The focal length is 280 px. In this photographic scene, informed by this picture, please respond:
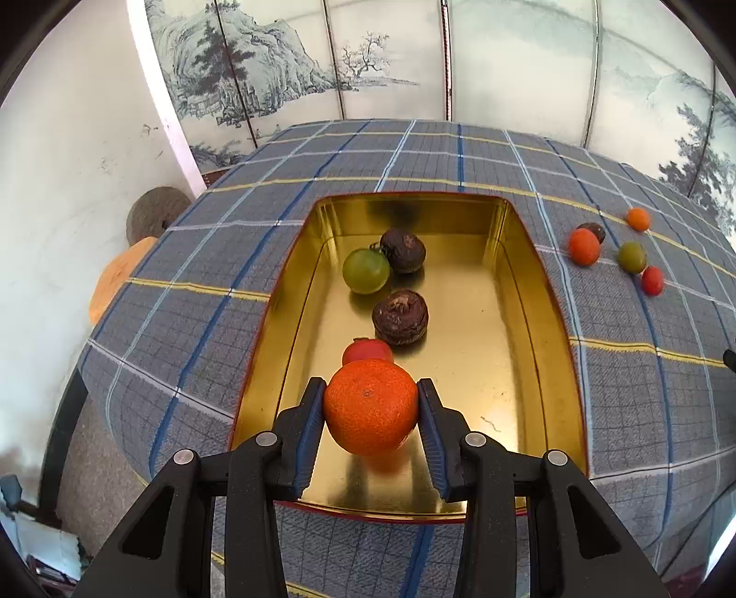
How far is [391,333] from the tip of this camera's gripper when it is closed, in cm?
5.7

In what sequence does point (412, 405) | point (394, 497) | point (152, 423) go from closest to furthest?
point (412, 405) → point (394, 497) → point (152, 423)

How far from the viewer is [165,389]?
7.45 inches

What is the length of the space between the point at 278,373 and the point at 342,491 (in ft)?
0.278

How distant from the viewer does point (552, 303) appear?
0.148 metres

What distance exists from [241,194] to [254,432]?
372mm

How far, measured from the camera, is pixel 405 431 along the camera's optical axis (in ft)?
0.313

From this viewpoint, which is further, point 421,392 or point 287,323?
point 287,323

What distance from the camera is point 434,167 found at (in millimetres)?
358

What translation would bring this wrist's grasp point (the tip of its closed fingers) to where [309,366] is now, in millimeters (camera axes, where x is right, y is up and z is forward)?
(-41, -4, 62)

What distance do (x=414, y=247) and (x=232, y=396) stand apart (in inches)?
7.13

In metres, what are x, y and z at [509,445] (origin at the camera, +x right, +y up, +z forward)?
(0.085, -0.081, 0.142)

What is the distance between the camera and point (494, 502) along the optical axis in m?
0.049

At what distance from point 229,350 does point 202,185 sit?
5.727 ft

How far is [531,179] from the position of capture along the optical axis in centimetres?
32.9

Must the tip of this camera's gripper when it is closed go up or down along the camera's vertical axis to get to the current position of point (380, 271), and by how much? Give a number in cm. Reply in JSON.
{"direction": "up", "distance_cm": 6.4}

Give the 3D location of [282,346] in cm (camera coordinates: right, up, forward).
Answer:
(-5.8, -2.4, 18.3)

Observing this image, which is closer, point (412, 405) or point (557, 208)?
point (412, 405)

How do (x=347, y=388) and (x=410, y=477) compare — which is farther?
(x=410, y=477)

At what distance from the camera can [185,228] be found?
1.138 feet

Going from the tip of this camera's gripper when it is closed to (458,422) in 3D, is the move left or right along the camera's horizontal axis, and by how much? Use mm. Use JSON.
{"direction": "right", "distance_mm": 29}

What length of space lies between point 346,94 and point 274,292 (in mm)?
1121

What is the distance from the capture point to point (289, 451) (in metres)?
0.072

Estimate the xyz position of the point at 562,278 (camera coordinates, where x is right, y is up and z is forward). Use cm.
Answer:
(17.7, 3.0, 21.4)

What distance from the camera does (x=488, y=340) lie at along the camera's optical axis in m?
0.188

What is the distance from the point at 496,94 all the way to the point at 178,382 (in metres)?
1.026

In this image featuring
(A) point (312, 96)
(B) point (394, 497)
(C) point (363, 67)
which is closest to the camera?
(B) point (394, 497)
